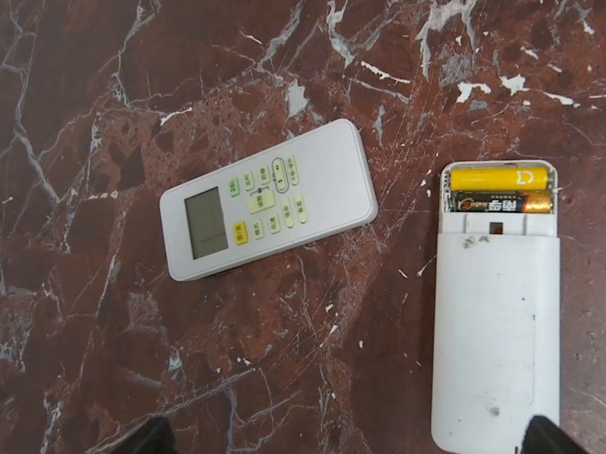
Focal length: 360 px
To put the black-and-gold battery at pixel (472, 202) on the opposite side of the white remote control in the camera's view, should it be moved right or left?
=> left
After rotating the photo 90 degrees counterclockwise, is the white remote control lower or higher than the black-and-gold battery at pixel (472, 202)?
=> lower
